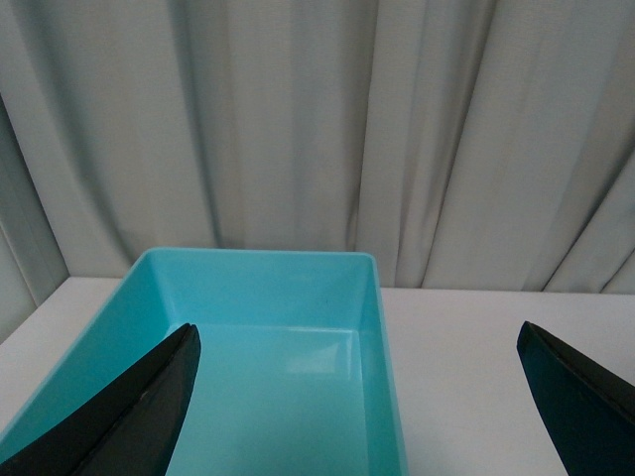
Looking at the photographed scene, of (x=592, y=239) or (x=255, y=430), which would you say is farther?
(x=592, y=239)

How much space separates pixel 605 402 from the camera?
7.3 centimetres

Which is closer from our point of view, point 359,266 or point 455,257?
point 359,266

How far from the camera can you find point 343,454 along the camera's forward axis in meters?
0.331

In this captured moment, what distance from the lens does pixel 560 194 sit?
1.427ft

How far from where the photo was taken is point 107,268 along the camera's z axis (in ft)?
1.720

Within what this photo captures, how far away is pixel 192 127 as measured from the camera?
0.403 meters

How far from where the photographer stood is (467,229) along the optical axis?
46.7 cm

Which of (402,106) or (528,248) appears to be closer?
(402,106)

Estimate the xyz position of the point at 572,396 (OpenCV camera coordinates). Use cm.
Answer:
(5.3, 3.1, 8.1)

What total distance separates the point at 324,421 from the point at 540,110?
14.17 inches

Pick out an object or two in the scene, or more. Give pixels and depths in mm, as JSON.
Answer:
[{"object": "teal bin", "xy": [382, 378], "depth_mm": 287}, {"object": "curtain", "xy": [298, 118], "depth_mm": 396}]

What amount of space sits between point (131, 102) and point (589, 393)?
43.7 centimetres

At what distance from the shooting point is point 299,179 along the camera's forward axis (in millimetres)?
435

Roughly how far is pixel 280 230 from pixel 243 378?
0.170 metres

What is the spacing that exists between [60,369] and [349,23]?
0.366m

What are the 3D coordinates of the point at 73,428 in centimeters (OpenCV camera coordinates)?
(-4.0, 3.1, 6.5)

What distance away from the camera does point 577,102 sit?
377mm
